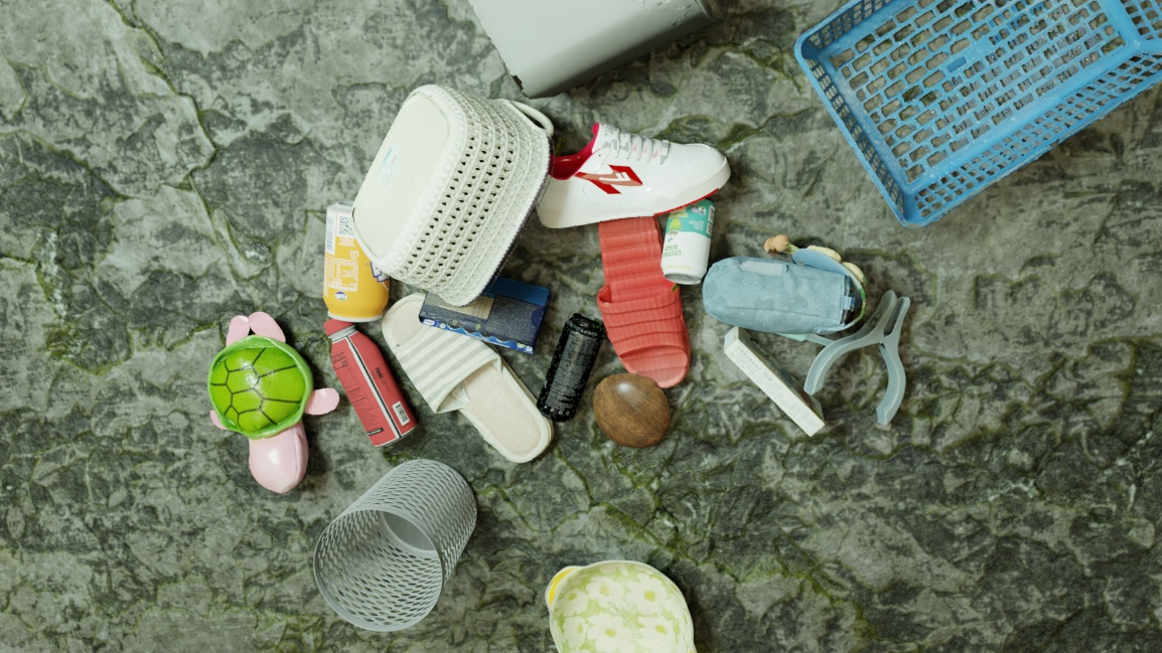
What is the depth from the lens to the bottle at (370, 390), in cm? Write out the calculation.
Opposite edges: (329, 318), (393, 442)
Physical size across the line of sight ≈ 18.2 cm
Size in pixels = √((393 − 329)² + (442 − 318)²) = 140 px
Focal length ≈ 920 px
Distance from the camera = focal length × physical size ÷ size in pixels = 920 × 18.2 ÷ 140 = 119.6 cm
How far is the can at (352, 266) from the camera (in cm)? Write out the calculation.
Opposite edges: (350, 205), (349, 322)
Physical size across the line of sight ≈ 14.7 cm
Size in pixels = √((350 − 349)² + (322 − 205)²) = 117 px
Distance from the camera = focal length × physical size ÷ size in pixels = 920 × 14.7 ÷ 117 = 115.6 cm
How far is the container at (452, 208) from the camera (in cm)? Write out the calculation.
Opposite edges: (504, 99), (410, 285)
Physical size across the line of sight ≈ 24.0 cm
Size in pixels = √((504 − 410)² + (285 − 99)²) = 208 px
Distance from the camera = focal length × physical size ÷ size in pixels = 920 × 24.0 ÷ 208 = 106.2 cm
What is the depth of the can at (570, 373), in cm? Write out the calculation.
Opposite edges: (588, 317), (550, 420)
Physical size across the line of sight ≈ 13.9 cm
Size in pixels = √((588 − 550)² + (420 − 317)²) = 110 px
Distance from the camera = focal length × physical size ÷ size in pixels = 920 × 13.9 ÷ 110 = 116.3 cm
